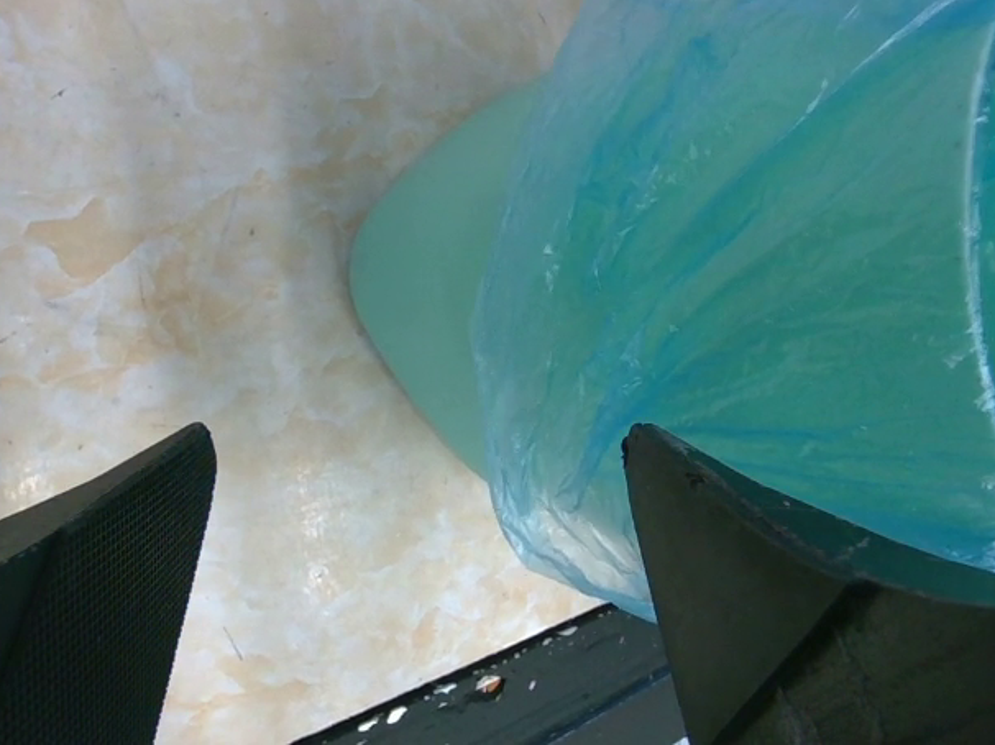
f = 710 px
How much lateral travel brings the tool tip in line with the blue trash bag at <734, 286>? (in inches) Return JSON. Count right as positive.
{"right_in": 2.5}
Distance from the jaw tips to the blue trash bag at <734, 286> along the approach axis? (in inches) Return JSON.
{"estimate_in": 0.8}
